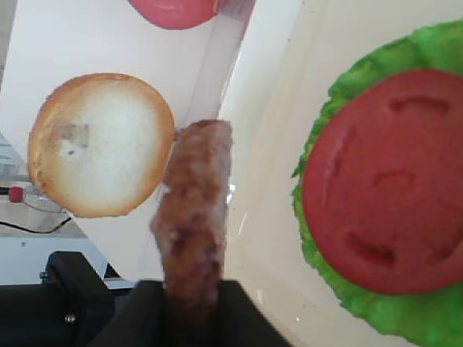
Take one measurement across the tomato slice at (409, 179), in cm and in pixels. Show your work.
Real size ≈ 8.1 cm
Opposite edges: (409, 71), (409, 292)
Apparent size = 292 − 71 = 221 px
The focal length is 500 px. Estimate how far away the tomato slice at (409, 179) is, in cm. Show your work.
Distance from the camera = focal length × real size / apparent size = 500 × 8.1 / 221 = 18.3 cm
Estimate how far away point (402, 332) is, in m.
0.190
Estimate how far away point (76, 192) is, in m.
0.313
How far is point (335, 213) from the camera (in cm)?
20.7
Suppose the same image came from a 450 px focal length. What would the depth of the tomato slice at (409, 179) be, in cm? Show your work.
Distance from the camera = focal length × real size / apparent size = 450 × 8.1 / 221 = 16.5 cm
